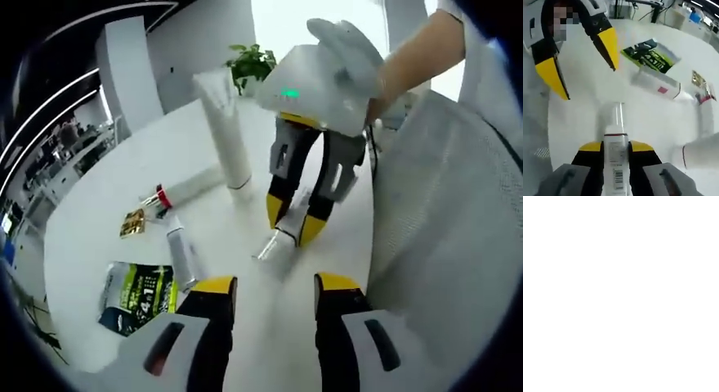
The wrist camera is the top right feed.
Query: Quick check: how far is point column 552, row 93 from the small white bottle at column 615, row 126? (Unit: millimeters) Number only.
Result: 138
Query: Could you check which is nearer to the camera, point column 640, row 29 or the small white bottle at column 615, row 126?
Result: small white bottle at column 615, row 126
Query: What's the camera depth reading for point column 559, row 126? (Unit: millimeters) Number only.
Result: 131
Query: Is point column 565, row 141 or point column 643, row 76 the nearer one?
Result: point column 565, row 141
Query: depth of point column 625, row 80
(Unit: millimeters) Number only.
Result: 186
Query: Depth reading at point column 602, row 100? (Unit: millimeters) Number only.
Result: 161
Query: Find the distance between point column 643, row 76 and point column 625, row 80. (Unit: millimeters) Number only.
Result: 38
